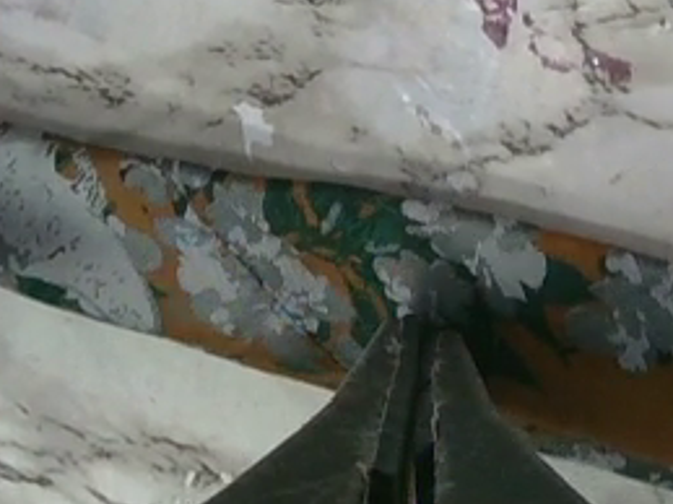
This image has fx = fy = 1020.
The surface at (126, 24) is how far from the surface at (55, 481)? Use a full sentence.
Answer:
A string stretched from the surface at (55, 481) to the surface at (126, 24) would measure 11.0 centimeters.
How far back from the lens is the surface at (258, 297)? Use a full sentence.
Answer:
The estimated depth of the surface at (258, 297) from the camera is 16.9 centimeters.
Which would the camera see as farther away: the surface at (196, 68) or the surface at (287, 448)? Use a full sentence.
Answer:
Depth comparison of the surface at (196, 68) and the surface at (287, 448): the farther is the surface at (196, 68).
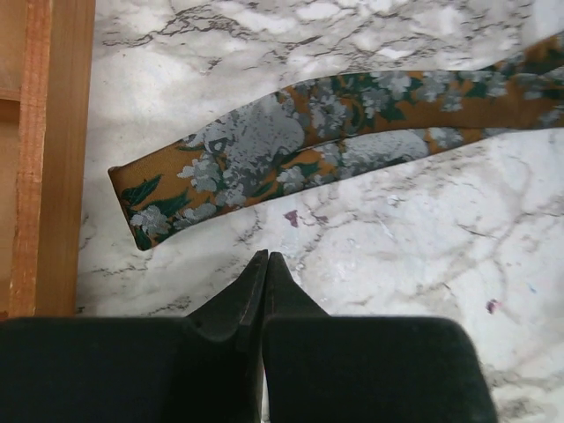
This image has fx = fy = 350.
The surface at (209, 155) is how far from the surface at (530, 259)? Use a full sentence.
Answer:
A string stretched from the surface at (530, 259) to the surface at (209, 155) would measure 23.0 centimeters.
How far back from the lens is the surface at (441, 165)? Use a full sentence.
Answer:
The estimated depth of the surface at (441, 165) from the camera is 20.9 centimeters.
Which would the camera see as farther away: the surface at (360, 255) or the surface at (530, 259)? Use a full sentence.
Answer:
Depth comparison of the surface at (360, 255) and the surface at (530, 259): the farther is the surface at (530, 259).
